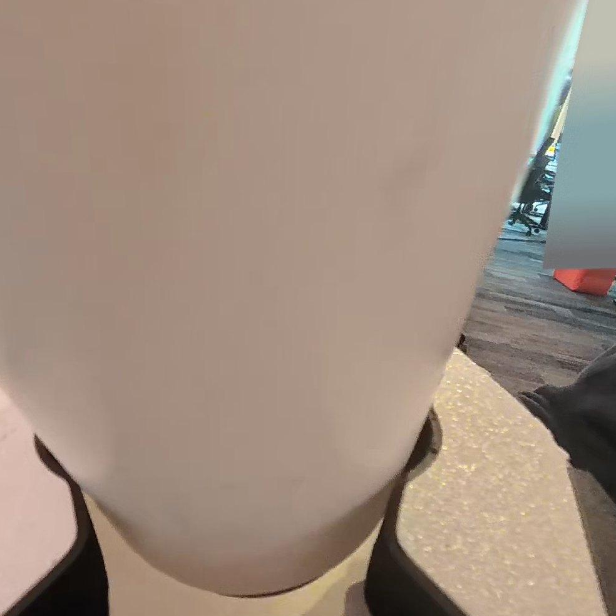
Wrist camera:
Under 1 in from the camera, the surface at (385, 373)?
No.

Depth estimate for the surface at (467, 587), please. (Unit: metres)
Estimated at 0.065 m.

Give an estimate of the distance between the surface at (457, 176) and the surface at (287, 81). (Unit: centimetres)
About 1.9 cm apart.

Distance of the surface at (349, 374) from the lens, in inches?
Estimated at 2.5 in.

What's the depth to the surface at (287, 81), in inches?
1.6 in or so.

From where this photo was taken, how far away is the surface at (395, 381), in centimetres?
It's roughly 6.9 cm from the lens.

